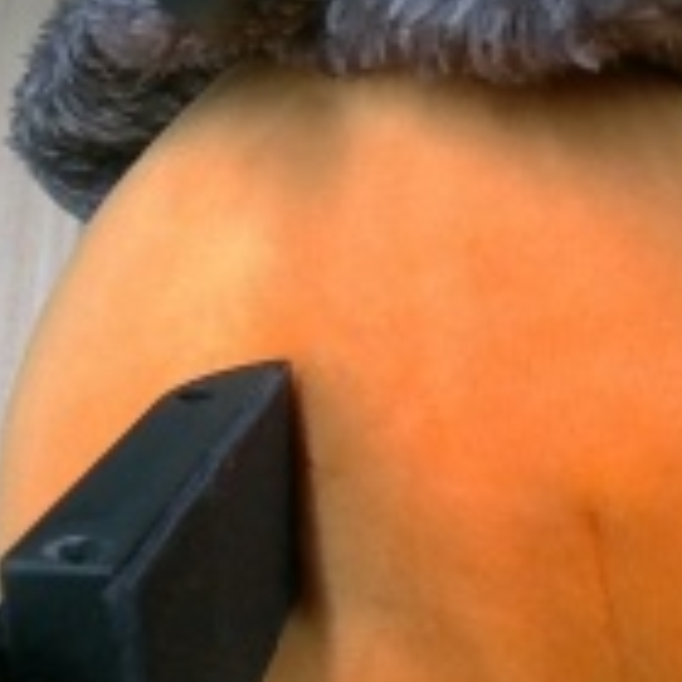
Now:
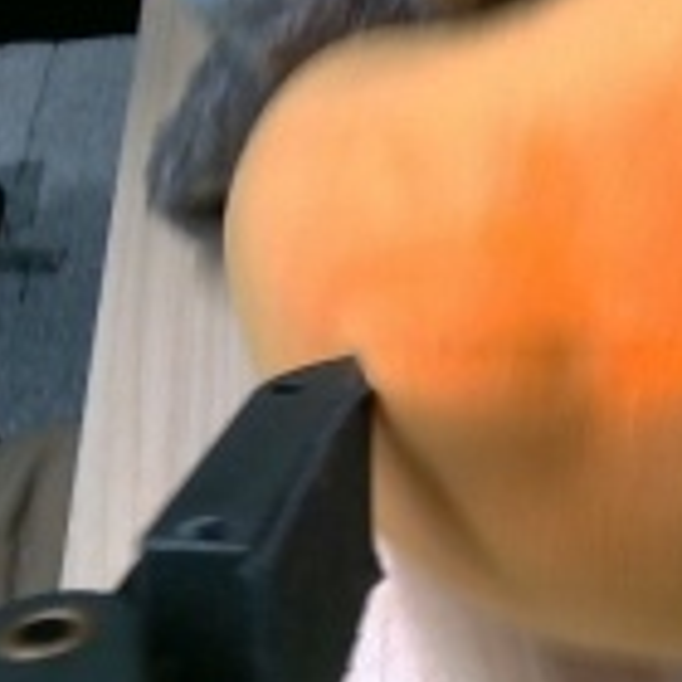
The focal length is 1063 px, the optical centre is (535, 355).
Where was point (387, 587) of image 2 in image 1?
hidden
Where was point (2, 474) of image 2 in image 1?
out of view
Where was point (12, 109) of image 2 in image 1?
out of view
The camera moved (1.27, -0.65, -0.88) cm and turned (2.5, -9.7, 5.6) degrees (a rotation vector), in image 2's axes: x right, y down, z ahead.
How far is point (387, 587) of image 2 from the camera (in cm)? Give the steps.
In image 1: hidden, so can't triangulate
Depth by eye: about 19.1 cm
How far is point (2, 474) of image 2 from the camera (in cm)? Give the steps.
In image 1: out of view, so can't triangulate
Depth by eye: about 33.1 cm
